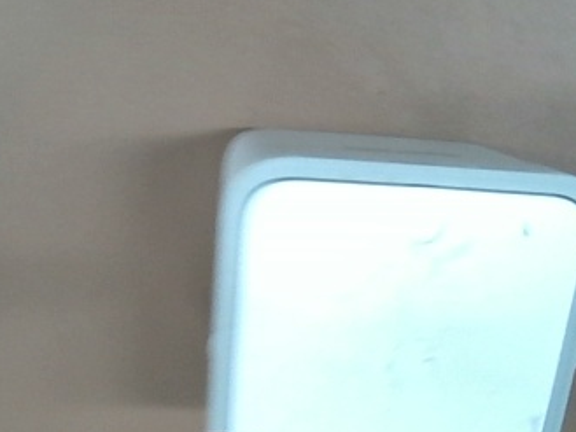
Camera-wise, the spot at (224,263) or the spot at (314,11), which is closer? the spot at (224,263)
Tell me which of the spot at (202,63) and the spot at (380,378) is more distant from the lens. the spot at (202,63)
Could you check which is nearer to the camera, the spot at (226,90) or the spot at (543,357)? the spot at (543,357)
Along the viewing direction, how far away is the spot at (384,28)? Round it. ~35 cm
